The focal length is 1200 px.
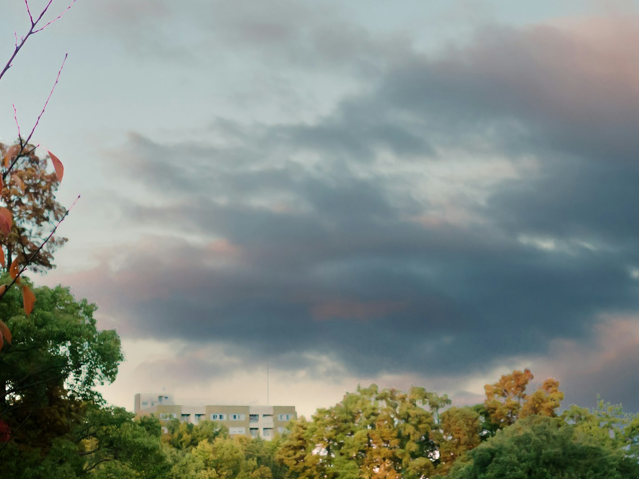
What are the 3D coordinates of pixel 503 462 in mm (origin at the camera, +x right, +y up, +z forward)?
(7929, -9503, 52023)

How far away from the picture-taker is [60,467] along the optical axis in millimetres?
24831

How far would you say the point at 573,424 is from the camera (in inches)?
2279

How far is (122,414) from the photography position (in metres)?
36.3

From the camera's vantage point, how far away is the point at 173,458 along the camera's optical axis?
59960 millimetres

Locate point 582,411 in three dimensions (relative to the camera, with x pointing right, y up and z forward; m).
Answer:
(13.63, -8.88, 62.34)

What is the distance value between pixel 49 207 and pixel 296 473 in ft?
129

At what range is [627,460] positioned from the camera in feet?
173

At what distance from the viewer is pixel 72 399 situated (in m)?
30.4

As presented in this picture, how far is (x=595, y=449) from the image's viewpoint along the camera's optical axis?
52.3 metres

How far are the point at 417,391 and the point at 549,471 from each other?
15011 mm

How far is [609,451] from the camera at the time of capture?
53.4 m

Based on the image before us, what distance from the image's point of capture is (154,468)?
1459 inches

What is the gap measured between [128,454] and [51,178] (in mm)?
8599

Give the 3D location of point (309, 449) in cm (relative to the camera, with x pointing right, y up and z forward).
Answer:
(-50, -1186, 6984)
